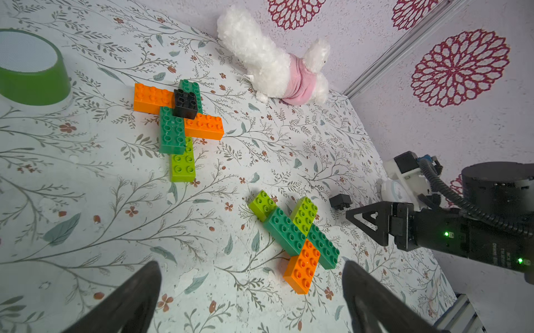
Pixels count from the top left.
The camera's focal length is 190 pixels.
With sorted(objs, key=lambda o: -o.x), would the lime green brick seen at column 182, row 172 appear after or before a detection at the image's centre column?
after

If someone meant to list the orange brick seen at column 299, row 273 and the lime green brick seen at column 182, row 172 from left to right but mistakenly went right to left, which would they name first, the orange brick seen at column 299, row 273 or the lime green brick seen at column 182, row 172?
the orange brick

